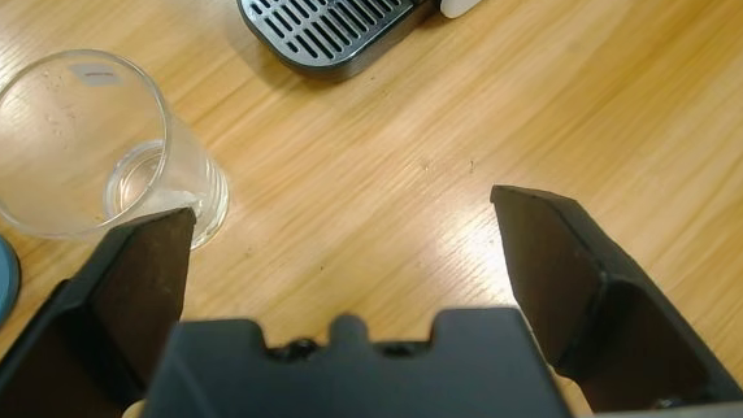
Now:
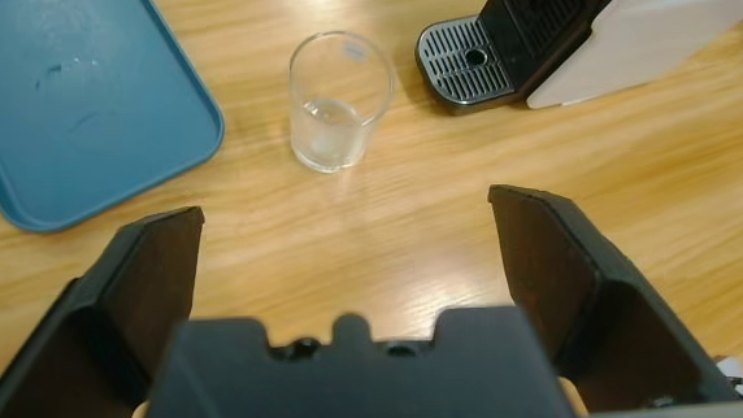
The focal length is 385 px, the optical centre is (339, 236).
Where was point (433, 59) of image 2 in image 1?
[269, 13]
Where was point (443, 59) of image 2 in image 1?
[285, 6]
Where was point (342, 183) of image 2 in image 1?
[214, 259]
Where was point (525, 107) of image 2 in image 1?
[443, 19]
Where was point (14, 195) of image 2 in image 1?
out of view
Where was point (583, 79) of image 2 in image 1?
out of view
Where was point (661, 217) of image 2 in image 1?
[710, 97]
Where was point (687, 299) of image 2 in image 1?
out of view
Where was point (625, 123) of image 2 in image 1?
out of view
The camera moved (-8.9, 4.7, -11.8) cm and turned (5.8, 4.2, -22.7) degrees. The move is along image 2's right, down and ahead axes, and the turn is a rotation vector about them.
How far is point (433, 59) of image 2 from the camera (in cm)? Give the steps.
In image 1: (269, 13)
Lens distortion: small
Without the rotation = (269, 13) rotated by (-5.8, -4.2, 22.7) degrees = (325, 46)
Shift in x = 325 - 433 = -108 px
Pixels from centre = 325 - 339 = -14 px
Depth = (focal length × move right - pixels from centre × move ahead) / shift = (385 × (-8.9) - (-14) × (-11.8)) / (-108) = (-3426.5 - 165.2) / (-108) = -3591.7 / (-108) = 33.3 cm
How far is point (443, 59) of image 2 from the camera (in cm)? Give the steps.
In image 1: (285, 6)
Lens distortion: small
Without the rotation = (285, 6) rotated by (-5.8, -4.2, 22.7) degrees = (342, 46)
Shift in x = 342 - 443 = -101 px
Pixels from centre = 342 - 339 = 3 px
Depth = (focal length × move right - pixels from centre × move ahead) / shift = (385 × (-8.9) - 3 × (-11.8)) / (-101) = (-3426.5 - (-35.4)) / (-101) = -3391.1 / (-101) = 33.6 cm
